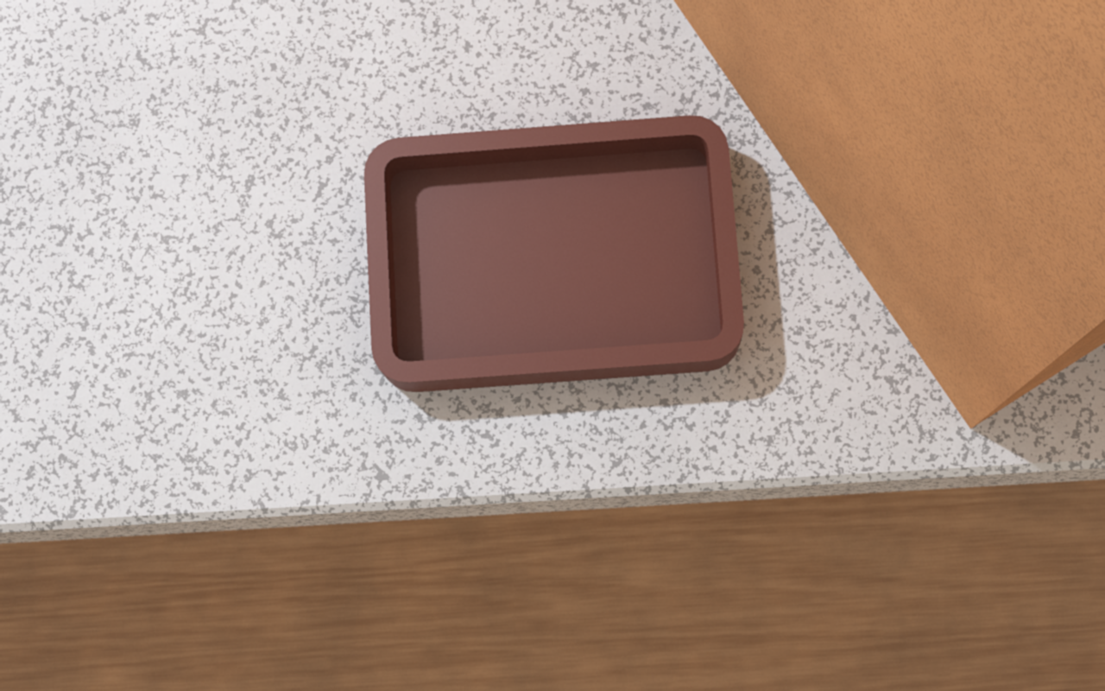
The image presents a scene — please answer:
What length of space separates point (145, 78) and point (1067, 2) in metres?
0.283

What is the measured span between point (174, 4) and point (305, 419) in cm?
12.1

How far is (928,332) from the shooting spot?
41.9 cm

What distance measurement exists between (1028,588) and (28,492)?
34.20 inches

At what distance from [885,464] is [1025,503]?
2.591ft

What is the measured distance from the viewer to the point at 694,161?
0.449 meters

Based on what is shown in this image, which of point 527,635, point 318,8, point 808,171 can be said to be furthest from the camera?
point 527,635

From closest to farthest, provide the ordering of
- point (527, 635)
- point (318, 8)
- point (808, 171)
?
point (808, 171)
point (318, 8)
point (527, 635)

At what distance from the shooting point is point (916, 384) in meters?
0.438

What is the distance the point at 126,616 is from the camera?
3.931 feet

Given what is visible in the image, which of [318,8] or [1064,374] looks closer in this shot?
[1064,374]

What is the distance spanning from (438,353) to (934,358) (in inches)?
4.92

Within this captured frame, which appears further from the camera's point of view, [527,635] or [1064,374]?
[527,635]

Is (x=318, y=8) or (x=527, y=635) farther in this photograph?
(x=527, y=635)

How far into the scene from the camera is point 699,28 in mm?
453

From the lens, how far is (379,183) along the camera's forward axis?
0.440 metres

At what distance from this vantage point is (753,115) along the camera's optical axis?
1.490 ft

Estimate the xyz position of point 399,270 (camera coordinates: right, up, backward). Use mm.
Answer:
(-40, 19, -447)

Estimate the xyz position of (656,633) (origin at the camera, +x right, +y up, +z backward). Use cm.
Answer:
(7.1, -19.7, -117.7)

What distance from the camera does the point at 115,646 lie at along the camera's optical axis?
1.194 m

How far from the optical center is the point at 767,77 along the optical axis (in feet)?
1.381

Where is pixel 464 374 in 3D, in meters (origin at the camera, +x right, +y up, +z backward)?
(-0.022, -0.007, -0.429)
